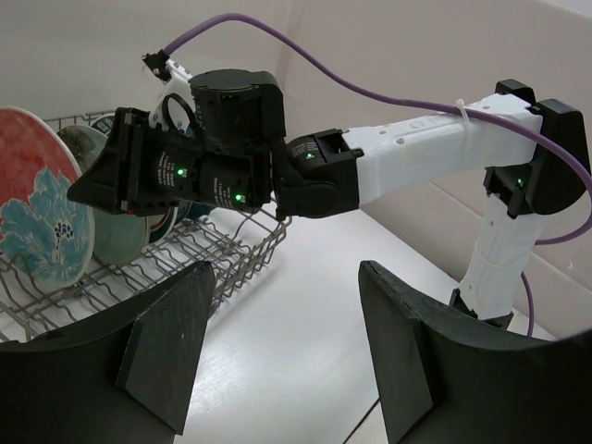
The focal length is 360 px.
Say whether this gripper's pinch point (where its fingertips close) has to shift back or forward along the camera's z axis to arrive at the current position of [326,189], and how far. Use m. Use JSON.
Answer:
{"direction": "forward", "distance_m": 0.151}

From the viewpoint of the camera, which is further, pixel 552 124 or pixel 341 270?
pixel 341 270

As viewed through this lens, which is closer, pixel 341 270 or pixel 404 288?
pixel 404 288

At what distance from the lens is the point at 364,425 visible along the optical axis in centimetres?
47.7

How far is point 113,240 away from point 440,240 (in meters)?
0.725

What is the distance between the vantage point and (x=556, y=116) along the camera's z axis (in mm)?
311

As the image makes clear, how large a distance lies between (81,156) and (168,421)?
1.512ft

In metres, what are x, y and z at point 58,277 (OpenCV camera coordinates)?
(-0.283, 0.059, 0.423)

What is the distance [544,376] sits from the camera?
0.043 m

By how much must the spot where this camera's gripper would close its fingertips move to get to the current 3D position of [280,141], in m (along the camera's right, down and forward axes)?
(-0.009, -0.085, 0.142)

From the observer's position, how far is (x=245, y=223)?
728mm

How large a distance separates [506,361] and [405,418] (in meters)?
0.052

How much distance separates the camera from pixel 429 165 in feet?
1.073

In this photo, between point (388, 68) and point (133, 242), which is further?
point (388, 68)

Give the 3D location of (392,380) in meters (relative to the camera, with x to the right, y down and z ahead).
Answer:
(0.026, 0.043, 0.101)

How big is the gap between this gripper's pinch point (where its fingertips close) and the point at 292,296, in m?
0.483

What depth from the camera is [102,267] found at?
1.712 ft

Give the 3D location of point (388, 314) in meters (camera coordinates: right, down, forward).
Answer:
(0.026, 0.025, 0.104)

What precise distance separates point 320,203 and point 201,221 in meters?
0.426

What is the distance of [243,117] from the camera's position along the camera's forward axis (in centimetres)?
26.7

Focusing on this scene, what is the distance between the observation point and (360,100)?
3.044ft

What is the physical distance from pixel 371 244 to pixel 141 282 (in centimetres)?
51.2

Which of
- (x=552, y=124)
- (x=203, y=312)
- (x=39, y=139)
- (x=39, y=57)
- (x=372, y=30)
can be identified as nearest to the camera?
(x=203, y=312)

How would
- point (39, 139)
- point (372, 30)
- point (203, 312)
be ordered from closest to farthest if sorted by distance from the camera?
point (203, 312)
point (39, 139)
point (372, 30)

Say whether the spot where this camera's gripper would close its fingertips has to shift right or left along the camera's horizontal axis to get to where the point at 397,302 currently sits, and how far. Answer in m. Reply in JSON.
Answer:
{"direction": "right", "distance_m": 0.032}

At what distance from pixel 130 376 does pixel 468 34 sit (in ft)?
2.862

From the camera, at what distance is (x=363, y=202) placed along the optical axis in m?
0.321
